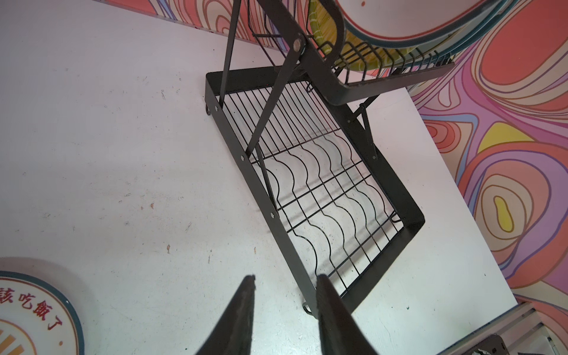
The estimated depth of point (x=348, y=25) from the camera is 17 cm.
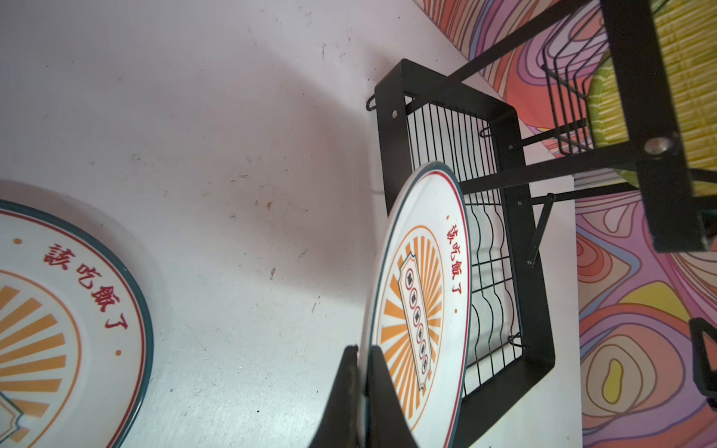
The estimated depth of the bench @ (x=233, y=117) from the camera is 25 cm.
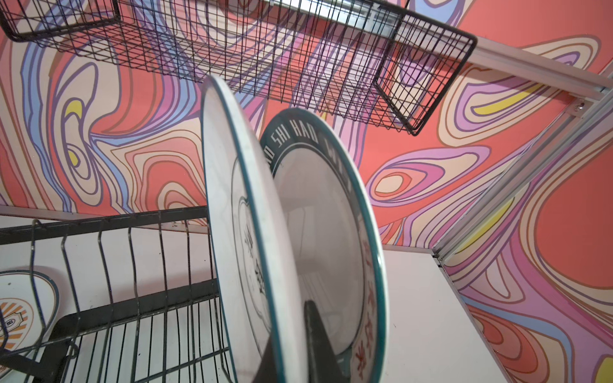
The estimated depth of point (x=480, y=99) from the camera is 40 cm.
